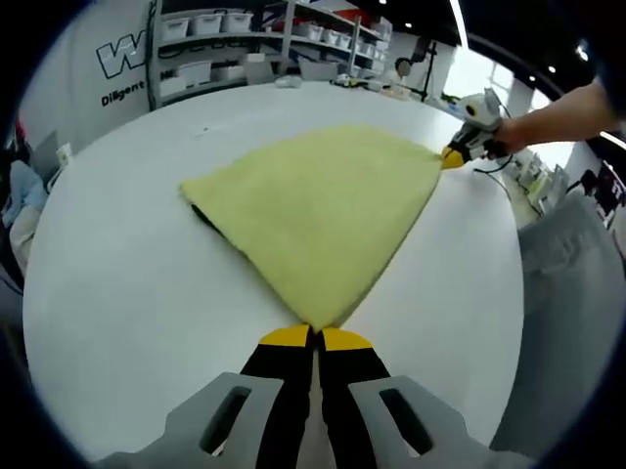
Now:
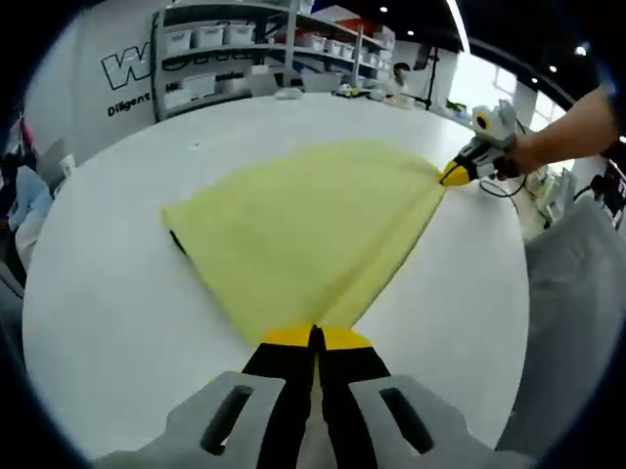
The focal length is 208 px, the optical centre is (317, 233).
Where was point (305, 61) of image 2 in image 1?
[301, 50]
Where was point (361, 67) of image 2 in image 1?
[357, 58]
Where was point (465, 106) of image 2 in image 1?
[459, 99]
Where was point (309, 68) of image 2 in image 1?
[305, 57]
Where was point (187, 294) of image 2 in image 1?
[215, 262]
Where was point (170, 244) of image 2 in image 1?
[192, 217]
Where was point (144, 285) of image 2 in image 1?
[166, 258]
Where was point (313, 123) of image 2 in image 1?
[315, 111]
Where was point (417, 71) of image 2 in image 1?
[414, 64]
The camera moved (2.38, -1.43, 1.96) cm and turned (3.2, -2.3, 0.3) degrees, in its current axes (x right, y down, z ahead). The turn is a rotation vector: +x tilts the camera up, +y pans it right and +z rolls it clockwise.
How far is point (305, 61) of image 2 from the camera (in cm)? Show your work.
Match in image 1: (301, 50)
Lens distortion: too large to triangulate
Depth by eye: about 249.2 cm
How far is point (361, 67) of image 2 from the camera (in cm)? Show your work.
Match in image 1: (357, 58)
Lens distortion: too large to triangulate
Depth by eye: about 321.7 cm
